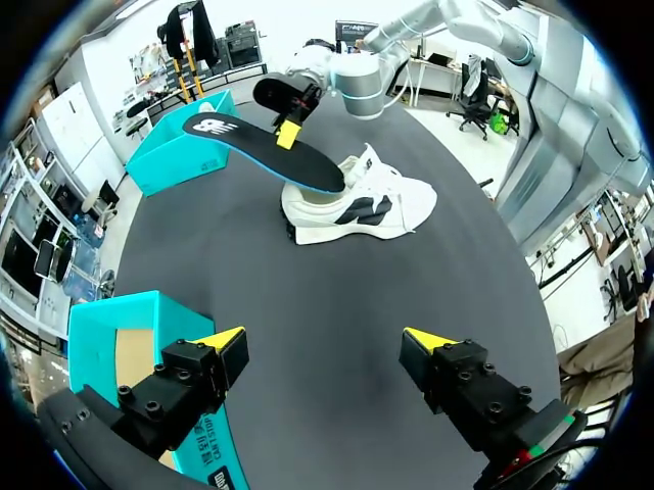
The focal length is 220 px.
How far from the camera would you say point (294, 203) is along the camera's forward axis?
32.0 cm

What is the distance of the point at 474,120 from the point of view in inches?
78.75

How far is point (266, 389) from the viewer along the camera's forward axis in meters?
0.255

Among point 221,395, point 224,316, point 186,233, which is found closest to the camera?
point 221,395

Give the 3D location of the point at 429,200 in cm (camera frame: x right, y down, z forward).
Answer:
(19.4, -9.2, 36.1)

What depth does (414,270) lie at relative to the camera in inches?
13.53

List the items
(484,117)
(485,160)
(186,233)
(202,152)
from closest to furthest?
(186,233) < (202,152) < (485,160) < (484,117)

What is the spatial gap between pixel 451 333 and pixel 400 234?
194mm

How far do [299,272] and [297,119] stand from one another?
0.795ft

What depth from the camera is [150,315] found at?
0.767ft

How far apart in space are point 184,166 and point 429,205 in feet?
1.981

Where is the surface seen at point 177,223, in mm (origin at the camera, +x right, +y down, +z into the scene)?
(-350, -64, 422)

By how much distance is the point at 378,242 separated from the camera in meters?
0.374

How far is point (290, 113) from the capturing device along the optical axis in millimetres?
281

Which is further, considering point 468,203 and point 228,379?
point 468,203

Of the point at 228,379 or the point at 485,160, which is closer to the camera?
the point at 228,379

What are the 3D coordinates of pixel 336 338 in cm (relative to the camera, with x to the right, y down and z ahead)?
(1.7, 12.8, 29.4)

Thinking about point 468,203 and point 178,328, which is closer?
point 178,328

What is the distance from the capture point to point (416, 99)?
93.51 inches

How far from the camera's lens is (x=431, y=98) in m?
2.692

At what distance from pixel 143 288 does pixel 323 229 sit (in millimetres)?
406

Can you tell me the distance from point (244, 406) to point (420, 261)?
0.371 metres

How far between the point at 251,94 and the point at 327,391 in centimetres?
342.8
